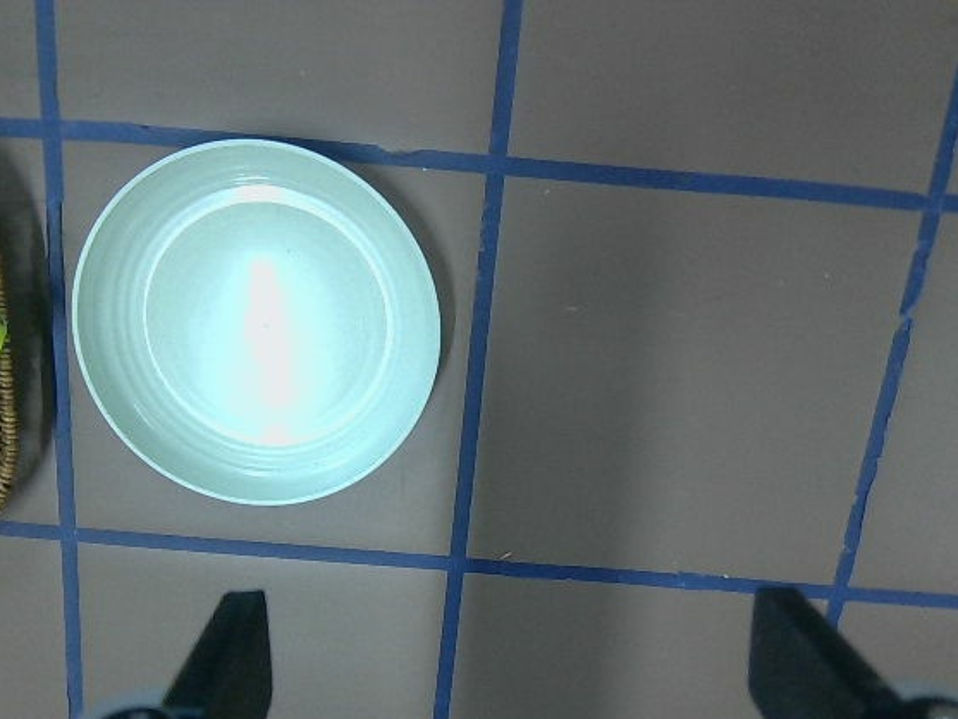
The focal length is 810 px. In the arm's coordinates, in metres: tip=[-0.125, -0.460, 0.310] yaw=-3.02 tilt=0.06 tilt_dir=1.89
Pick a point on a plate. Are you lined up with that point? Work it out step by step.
Plate: at (255, 310)
Where the gripper would land: (476, 337)
Error right in the image ≈ -0.122 m
Error up in the image ≈ 0.019 m
Image right, in the arm's axes = (cos(yaw), sin(yaw)) = (cos(-3.02), sin(-3.02)) = (-0.993, -0.121)
Image up, in the arm's axes = (-sin(yaw), cos(yaw)) = (0.121, -0.993)
Move = error right · image right + error up · image up = -0.122 · (-0.993, -0.121) + 0.019 · (0.121, -0.993) = (0.123, -0.004) m
Goal = tip + move = (-0.125, -0.460) + (0.123, -0.004) = (-0.002, -0.464) m
Length of the move = √(0.123² + (-0.004)²) = 0.123 m
Lined up (within 0.02 m)? 0.123 ≥ 0.02, so no
